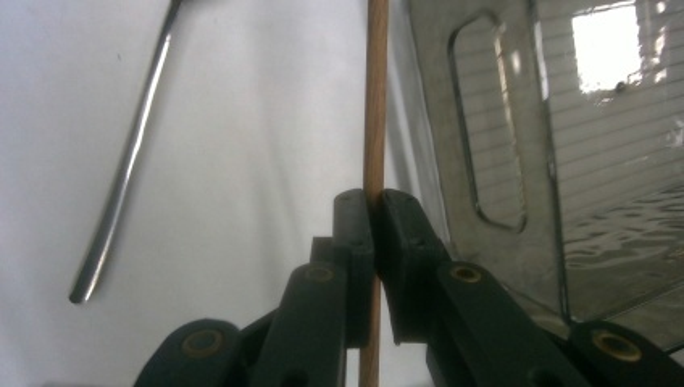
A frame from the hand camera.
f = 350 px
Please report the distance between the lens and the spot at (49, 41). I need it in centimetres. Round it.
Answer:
14
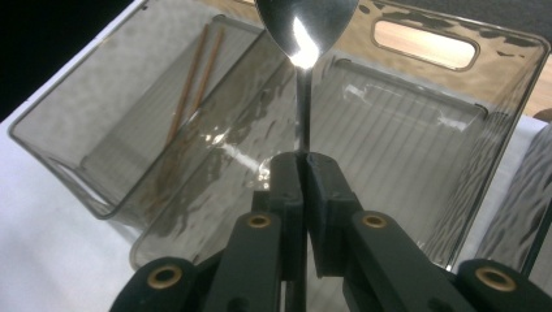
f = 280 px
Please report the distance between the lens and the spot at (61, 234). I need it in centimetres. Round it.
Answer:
28
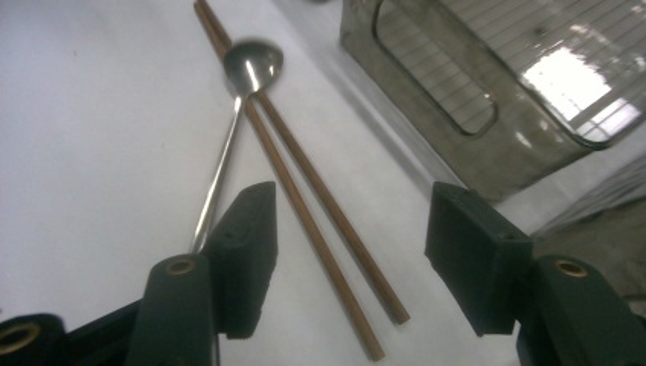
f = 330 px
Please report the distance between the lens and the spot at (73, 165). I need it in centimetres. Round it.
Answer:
19
